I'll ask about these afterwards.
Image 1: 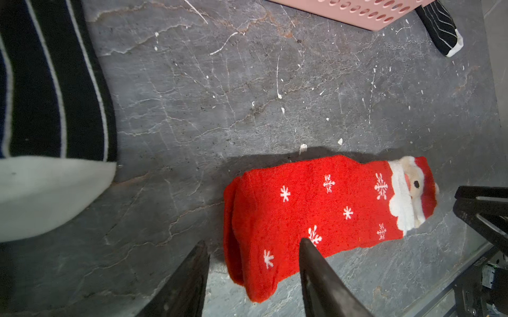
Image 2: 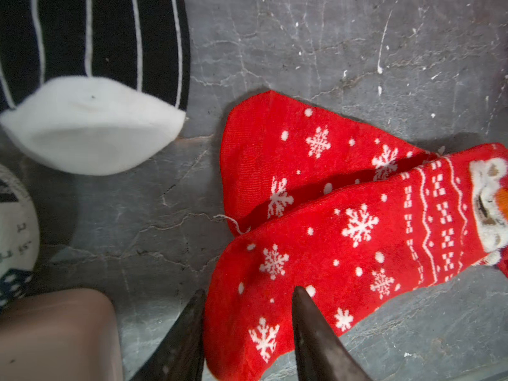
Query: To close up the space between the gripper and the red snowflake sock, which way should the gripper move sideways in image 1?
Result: right
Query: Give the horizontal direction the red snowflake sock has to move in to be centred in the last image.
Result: left
